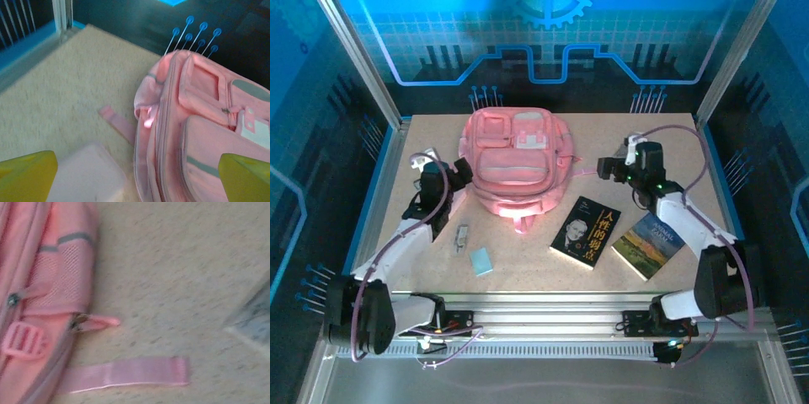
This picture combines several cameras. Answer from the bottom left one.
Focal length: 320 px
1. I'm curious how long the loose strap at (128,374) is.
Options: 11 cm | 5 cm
11 cm
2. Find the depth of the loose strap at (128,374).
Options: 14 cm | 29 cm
29 cm
